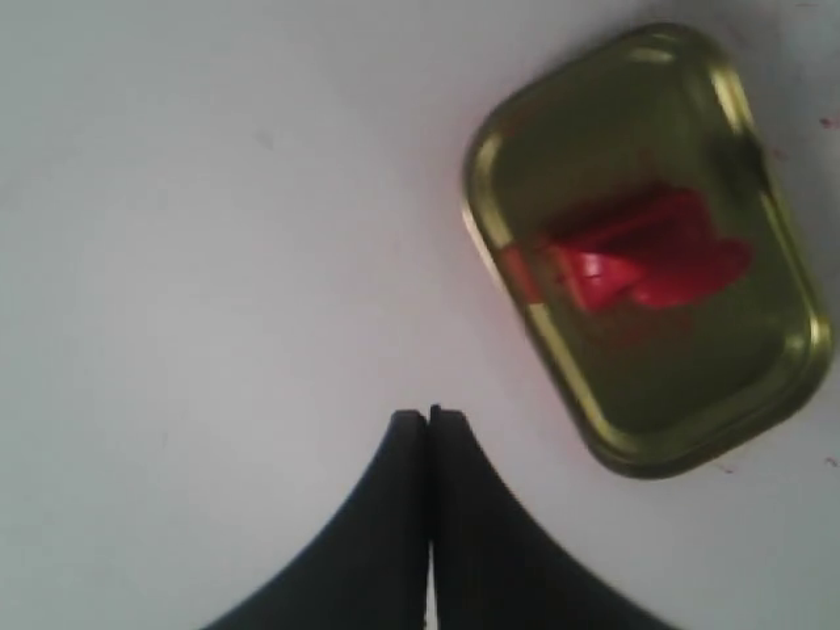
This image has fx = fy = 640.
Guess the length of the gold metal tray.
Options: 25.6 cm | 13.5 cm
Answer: 13.5 cm
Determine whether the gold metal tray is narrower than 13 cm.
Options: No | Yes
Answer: Yes
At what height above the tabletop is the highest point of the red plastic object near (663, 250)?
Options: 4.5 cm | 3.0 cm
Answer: 3.0 cm
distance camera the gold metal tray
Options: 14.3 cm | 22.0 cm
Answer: 22.0 cm
